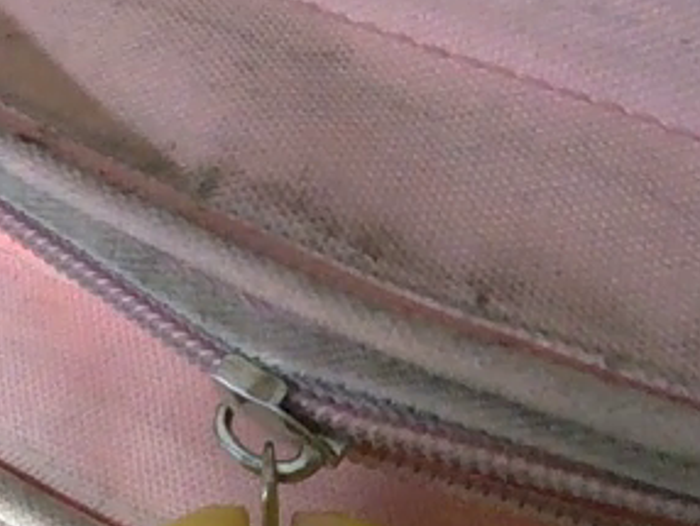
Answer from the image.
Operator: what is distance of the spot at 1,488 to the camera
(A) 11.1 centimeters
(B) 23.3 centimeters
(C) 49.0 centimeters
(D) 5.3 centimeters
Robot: A
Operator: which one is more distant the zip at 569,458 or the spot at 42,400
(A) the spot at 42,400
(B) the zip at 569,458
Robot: A
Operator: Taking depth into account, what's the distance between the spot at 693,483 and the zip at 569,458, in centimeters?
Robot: 1.0 centimeters.
